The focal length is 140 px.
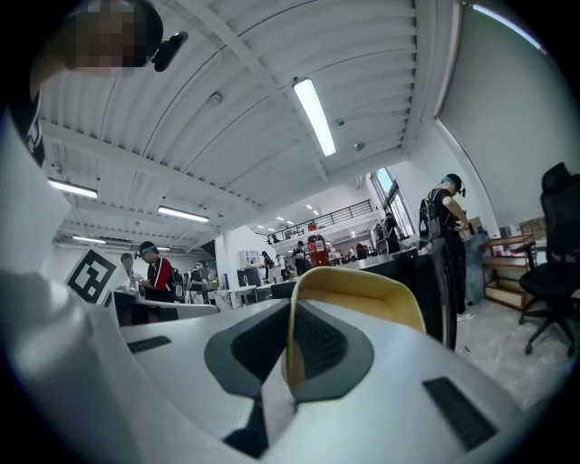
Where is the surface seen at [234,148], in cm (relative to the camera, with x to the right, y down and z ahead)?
(-81.7, -117.1, 167.5)

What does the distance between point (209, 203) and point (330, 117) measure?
2.88 meters

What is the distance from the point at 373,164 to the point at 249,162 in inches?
93.01

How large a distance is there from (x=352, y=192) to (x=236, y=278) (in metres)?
4.63

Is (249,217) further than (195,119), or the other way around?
(249,217)

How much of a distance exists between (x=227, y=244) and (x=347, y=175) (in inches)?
145.70

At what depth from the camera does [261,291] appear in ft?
10.55

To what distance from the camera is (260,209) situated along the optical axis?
3482 mm

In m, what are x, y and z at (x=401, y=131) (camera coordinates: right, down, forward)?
(1.987, -1.799, 1.746)

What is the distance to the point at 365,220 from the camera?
4.15 m

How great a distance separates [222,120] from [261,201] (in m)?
2.14

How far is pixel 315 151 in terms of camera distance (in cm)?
202.1

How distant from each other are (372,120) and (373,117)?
51 mm

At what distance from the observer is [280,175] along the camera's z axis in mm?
2510

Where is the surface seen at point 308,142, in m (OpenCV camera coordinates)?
(0.246, -1.324, 1.835)

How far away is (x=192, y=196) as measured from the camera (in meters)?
2.40

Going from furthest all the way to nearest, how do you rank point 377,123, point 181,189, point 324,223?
point 324,223 > point 181,189 > point 377,123

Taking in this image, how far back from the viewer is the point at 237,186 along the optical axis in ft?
8.23

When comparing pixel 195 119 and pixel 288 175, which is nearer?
pixel 195 119

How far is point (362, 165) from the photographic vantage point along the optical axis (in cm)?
244.8

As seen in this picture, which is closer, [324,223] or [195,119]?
[195,119]

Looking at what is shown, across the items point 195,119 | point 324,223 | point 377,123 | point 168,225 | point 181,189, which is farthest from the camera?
point 324,223

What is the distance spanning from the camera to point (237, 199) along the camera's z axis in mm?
2826
